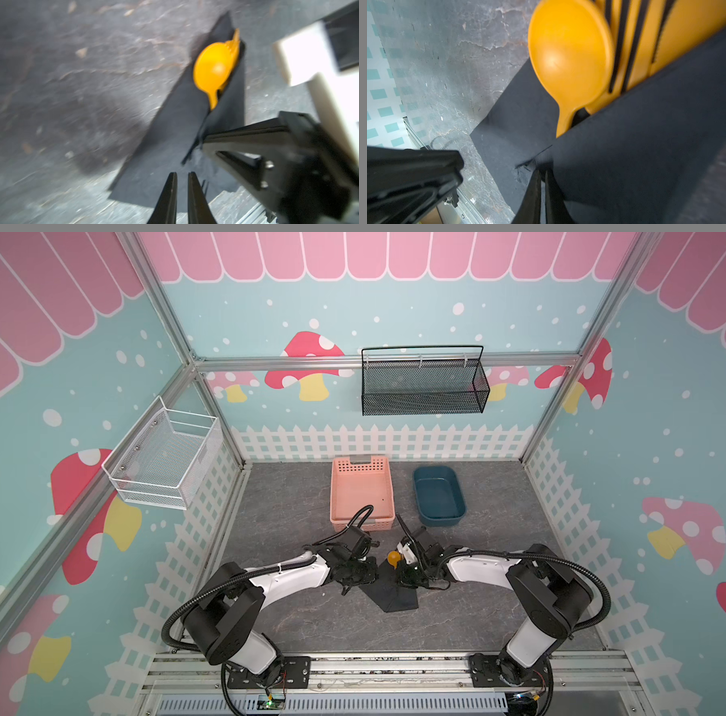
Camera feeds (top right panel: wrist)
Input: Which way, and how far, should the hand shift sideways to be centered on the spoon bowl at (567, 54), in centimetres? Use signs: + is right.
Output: +1.1
